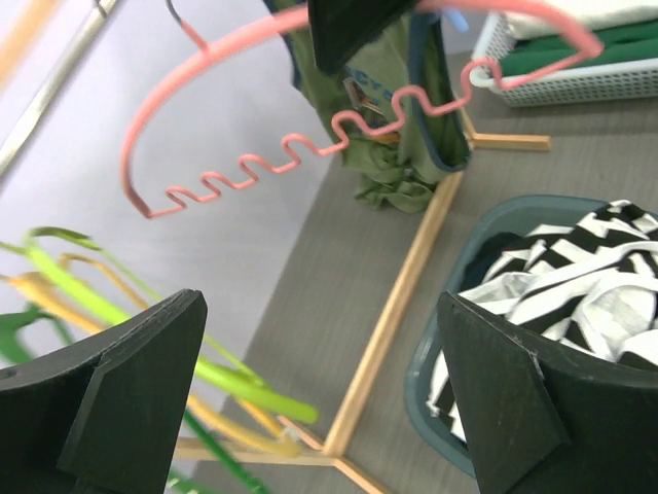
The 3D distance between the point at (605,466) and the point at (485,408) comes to 4 centimeters.
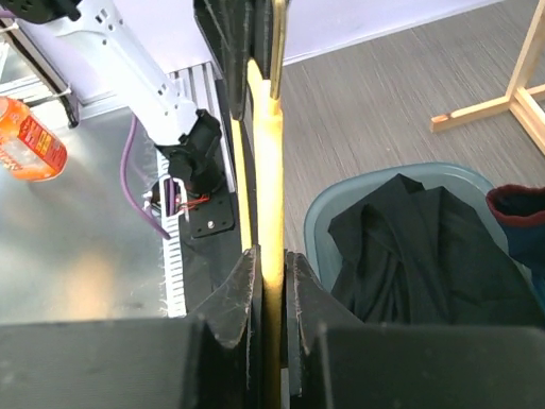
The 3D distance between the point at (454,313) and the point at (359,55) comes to 56 centimeters.
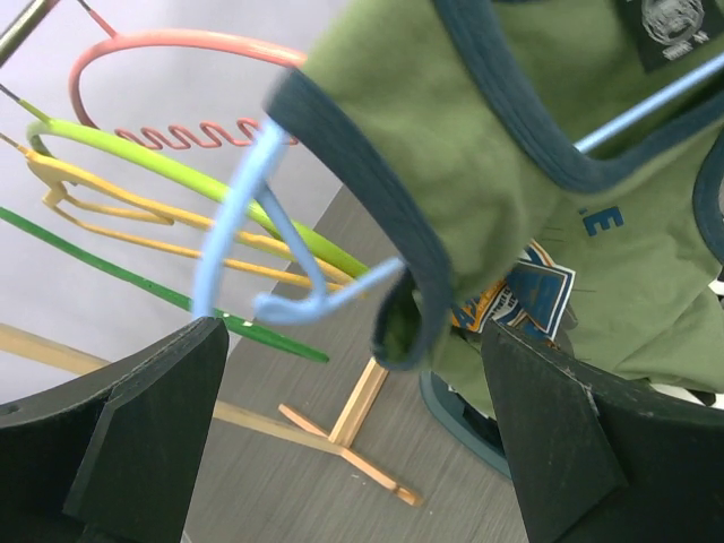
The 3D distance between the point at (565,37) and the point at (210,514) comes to 79 centimeters.
